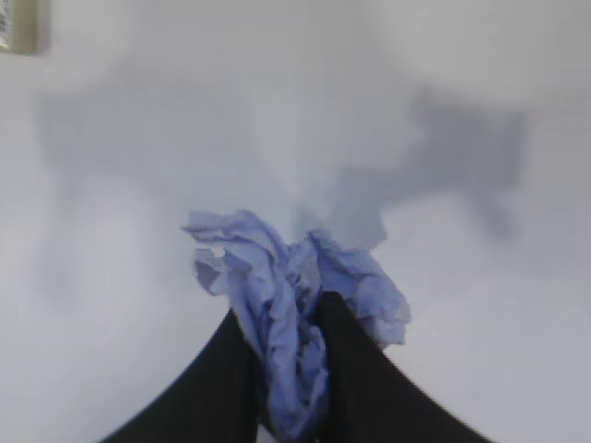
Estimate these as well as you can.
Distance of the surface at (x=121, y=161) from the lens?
16.4 centimeters

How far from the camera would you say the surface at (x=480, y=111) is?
15.2 centimeters

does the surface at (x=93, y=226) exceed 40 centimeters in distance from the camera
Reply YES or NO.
NO

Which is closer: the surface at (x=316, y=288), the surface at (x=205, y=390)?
the surface at (x=205, y=390)

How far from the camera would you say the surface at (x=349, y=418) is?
7.1 centimeters

